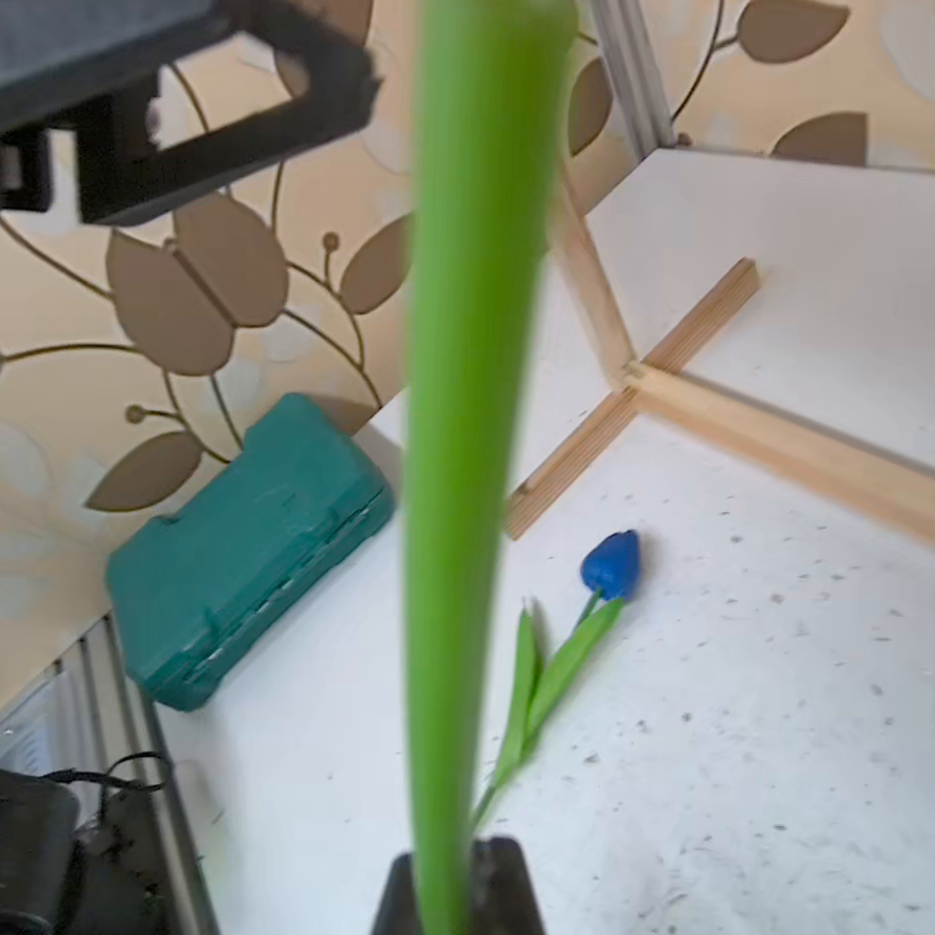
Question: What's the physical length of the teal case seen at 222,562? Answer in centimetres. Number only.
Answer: 24.5

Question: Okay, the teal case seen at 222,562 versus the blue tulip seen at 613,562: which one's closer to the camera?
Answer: blue tulip

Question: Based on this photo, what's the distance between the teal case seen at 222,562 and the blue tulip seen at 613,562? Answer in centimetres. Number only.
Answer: 32.8

